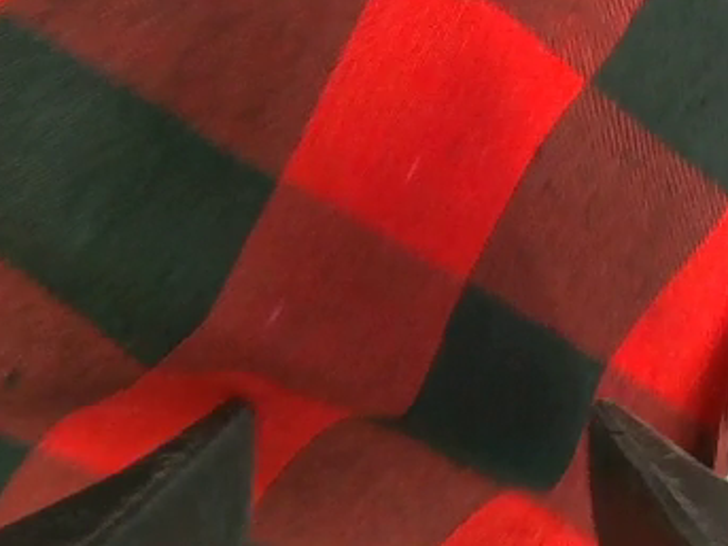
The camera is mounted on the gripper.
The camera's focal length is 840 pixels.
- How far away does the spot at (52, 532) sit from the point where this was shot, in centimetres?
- 9.0 cm
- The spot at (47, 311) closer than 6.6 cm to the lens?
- no
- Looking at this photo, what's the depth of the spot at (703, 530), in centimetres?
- 8.2 cm
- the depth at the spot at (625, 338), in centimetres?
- 16.1 cm
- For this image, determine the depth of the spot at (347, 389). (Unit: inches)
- 6.0 in
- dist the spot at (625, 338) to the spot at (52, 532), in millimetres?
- 112 mm
